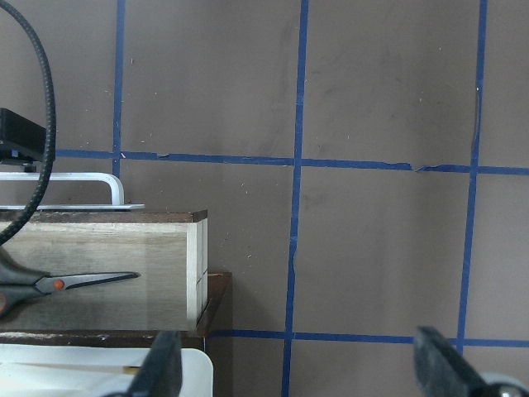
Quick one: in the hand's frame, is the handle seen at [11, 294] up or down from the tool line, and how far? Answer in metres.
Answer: 0.060 metres down
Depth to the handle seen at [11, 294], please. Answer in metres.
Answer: approx. 0.384 metres
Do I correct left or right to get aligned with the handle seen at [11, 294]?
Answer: left
